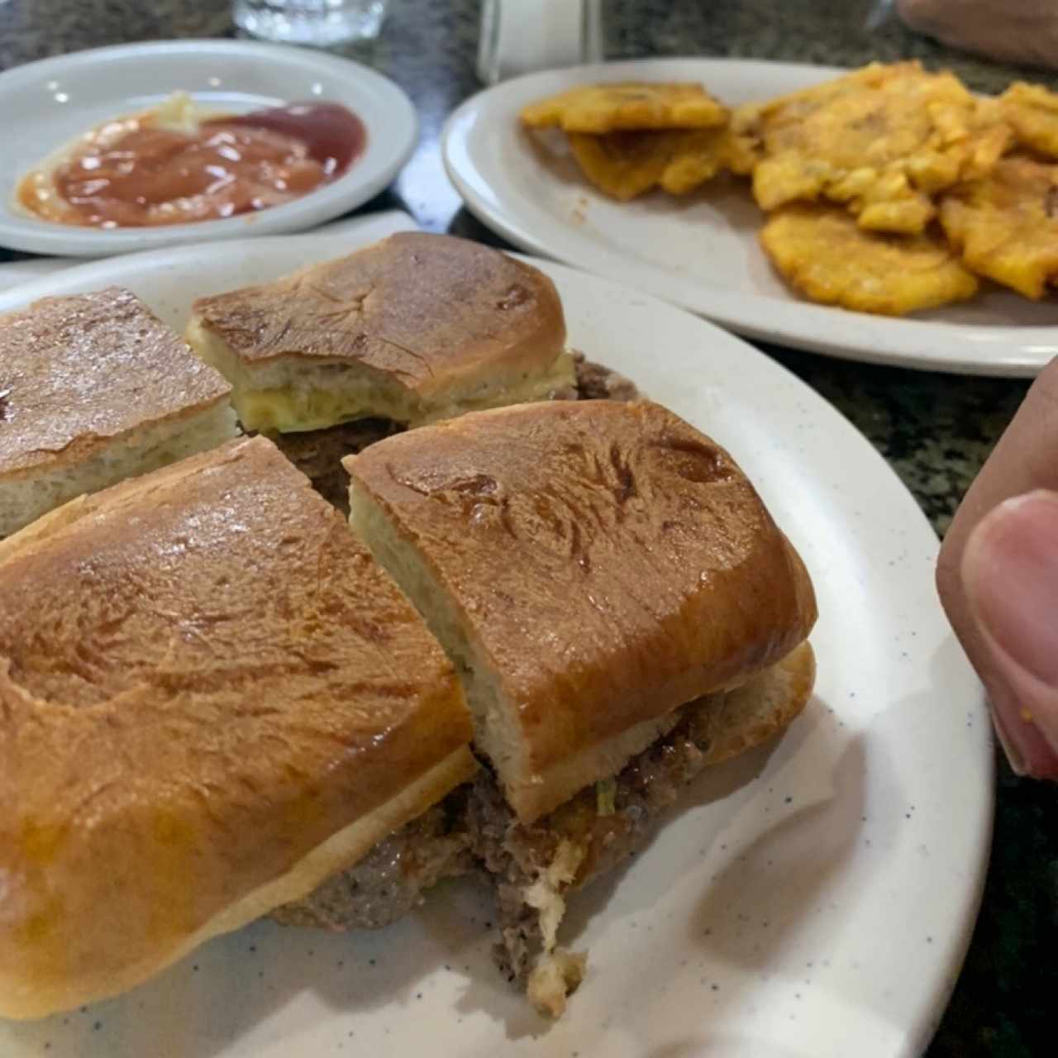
Compute the norm of the vector from the stack of tostones seen at [638, 135] to the sliced sandwich seen at [588, 628]. (in cm)
=> 28.1 cm
Which object has the greater depth, the stack of tostones seen at [638, 135] or the sliced sandwich seen at [588, 628]?
=> The stack of tostones
Ignore everything else; how wide is the sliced sandwich seen at [588, 628]? (in cm)
=> 6.7 cm
